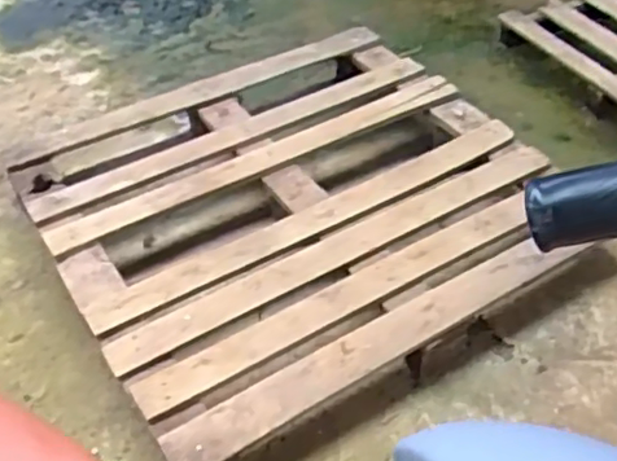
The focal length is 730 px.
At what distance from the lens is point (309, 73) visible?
2083 mm

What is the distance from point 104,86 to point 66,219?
86.2cm

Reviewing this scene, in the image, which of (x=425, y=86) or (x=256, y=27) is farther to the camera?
(x=256, y=27)

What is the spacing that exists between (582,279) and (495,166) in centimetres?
32.2

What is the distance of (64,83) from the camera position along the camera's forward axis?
2393mm

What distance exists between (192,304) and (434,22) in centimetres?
150.0

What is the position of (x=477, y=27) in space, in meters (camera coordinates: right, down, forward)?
(0.550, -0.659, 2.373)

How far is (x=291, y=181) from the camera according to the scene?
1.691 meters

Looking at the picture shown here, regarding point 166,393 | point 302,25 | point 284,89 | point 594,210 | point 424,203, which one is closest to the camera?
point 594,210

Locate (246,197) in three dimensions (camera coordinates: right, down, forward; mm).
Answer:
(-147, -79, 1782)

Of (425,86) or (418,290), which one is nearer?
(418,290)

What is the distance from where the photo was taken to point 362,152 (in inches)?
78.49

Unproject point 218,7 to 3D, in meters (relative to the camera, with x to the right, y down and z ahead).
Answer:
(-0.316, -0.791, 2.657)

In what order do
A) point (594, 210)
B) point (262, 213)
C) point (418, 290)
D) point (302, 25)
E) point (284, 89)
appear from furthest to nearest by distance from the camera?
1. point (302, 25)
2. point (284, 89)
3. point (262, 213)
4. point (418, 290)
5. point (594, 210)

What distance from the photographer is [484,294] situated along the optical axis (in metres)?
1.344

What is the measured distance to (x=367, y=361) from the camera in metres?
1.283

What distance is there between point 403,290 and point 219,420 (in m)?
0.423

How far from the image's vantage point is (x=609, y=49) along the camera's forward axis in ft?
6.745

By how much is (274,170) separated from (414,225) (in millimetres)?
361

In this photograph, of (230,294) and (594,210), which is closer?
(594,210)

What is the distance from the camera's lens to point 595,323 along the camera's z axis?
1445mm

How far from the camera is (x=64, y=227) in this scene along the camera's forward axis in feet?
5.252

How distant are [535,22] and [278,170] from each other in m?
1.070
